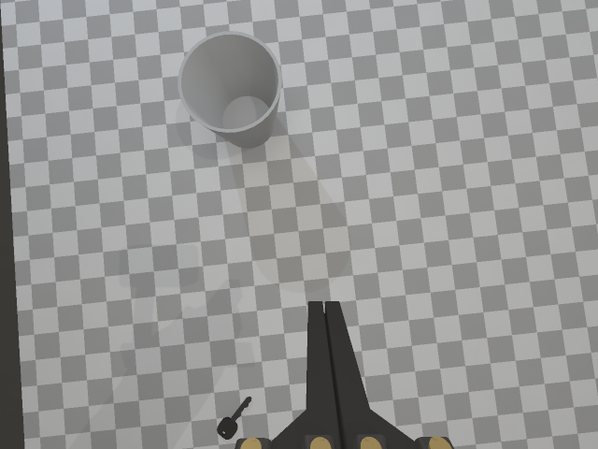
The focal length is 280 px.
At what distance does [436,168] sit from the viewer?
32.3 centimetres

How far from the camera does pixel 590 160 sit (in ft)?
1.06

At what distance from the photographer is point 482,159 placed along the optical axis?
1.060 ft

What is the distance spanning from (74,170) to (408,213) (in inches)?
15.37

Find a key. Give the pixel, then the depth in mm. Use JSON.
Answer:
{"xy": [231, 423], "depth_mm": 307}

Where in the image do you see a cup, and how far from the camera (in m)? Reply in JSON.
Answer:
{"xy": [232, 87], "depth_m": 0.306}

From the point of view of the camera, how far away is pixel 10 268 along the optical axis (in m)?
1.12

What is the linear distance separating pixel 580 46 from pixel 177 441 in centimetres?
64.7

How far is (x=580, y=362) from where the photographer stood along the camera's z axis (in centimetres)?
31.1

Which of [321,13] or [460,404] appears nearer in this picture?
[460,404]

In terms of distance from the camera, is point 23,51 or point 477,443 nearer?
point 477,443

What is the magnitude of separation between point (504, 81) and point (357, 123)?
0.587 feet

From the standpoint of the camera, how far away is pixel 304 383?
0.31 m

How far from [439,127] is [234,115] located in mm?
239

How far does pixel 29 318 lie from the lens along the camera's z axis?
0.32 meters

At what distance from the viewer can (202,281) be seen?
1.044 feet

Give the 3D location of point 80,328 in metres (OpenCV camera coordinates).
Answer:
(-0.247, 0.118, 0.316)

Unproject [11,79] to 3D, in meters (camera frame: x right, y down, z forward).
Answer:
(-0.340, -0.172, 0.331)
